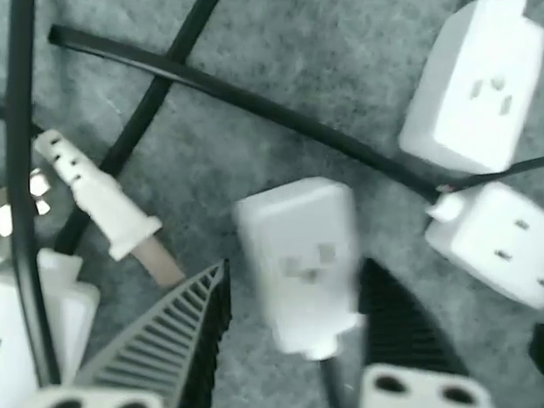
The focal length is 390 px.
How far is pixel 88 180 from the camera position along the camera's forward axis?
10.5 centimetres

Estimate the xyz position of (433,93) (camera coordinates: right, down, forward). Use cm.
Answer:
(5.0, -3.5, 12.4)

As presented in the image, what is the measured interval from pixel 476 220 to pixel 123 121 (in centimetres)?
11.7

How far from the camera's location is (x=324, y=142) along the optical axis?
128 millimetres

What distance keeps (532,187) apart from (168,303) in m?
0.146

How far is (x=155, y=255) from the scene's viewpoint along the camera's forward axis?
113mm

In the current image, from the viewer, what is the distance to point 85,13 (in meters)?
0.110

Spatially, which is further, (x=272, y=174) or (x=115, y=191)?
(x=272, y=174)

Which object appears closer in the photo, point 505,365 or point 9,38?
point 9,38

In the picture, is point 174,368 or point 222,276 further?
point 222,276

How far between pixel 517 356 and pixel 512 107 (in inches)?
4.34

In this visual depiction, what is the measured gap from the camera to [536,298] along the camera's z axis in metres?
0.139

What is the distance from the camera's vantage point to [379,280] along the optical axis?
0.364ft

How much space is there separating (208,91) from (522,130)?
0.398 feet

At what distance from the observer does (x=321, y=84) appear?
0.427 ft

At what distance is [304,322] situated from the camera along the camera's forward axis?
0.389 ft

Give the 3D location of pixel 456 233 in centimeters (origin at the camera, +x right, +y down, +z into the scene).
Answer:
(6.2, 1.0, 13.3)

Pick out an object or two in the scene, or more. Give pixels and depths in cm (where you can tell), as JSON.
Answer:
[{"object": "thin black cable", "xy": [256, 101]}, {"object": "three-hole socket", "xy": [478, 89], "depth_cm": 12.0}, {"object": "black cord", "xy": [329, 381]}, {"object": "slotted socket", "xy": [496, 246], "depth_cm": 13.5}]
